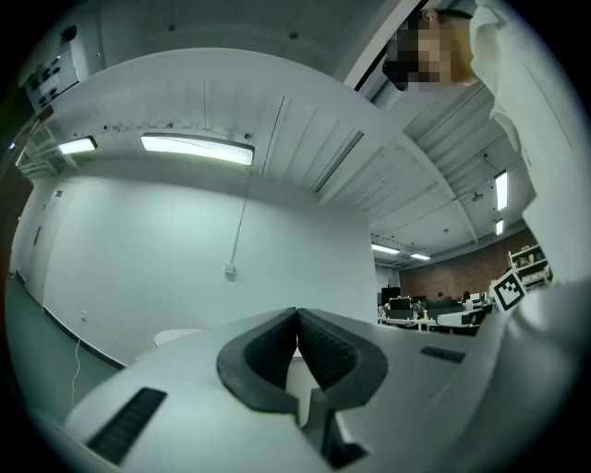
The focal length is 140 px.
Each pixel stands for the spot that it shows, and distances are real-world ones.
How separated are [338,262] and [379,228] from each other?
186.1cm

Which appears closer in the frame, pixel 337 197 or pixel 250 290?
pixel 250 290

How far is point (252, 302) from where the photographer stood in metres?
1.248

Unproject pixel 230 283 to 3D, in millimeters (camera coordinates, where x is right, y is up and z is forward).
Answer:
(-627, -433, 1240)

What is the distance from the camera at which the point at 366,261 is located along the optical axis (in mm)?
1911

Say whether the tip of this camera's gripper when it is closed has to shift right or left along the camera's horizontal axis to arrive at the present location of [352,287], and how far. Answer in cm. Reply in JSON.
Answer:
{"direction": "right", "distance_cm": 73.2}

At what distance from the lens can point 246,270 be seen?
4.380 feet

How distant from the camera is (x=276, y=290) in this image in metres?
1.367

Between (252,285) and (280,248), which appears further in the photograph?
(280,248)

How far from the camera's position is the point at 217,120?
1060mm

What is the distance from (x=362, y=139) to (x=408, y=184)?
1.098 m

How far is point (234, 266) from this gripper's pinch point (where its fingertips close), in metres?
1.324

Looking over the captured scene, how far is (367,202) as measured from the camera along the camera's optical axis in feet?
7.066

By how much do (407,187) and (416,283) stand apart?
4814 millimetres

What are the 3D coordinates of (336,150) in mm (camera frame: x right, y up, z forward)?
(463, 993, 1375)

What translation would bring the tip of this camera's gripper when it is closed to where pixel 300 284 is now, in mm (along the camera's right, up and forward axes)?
(49, -446, 1365)

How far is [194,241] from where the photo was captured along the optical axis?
1.242 meters

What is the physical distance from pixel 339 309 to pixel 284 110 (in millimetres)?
2187

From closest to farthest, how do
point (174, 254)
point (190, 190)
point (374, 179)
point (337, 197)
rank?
point (174, 254), point (190, 190), point (374, 179), point (337, 197)

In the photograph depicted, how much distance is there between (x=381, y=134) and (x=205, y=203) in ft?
6.261

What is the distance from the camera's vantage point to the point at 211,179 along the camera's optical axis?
1532mm

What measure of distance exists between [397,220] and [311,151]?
2.306 metres

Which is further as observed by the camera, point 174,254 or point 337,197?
point 337,197

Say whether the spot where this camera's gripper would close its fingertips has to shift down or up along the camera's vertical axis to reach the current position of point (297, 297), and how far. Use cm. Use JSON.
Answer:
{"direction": "down", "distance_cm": 57.1}

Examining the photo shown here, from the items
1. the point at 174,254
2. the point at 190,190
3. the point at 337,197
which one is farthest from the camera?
the point at 337,197

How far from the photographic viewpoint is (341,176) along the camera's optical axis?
4.908ft

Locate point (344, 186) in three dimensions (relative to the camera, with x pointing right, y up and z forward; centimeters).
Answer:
(71.6, 75.7, 187.8)
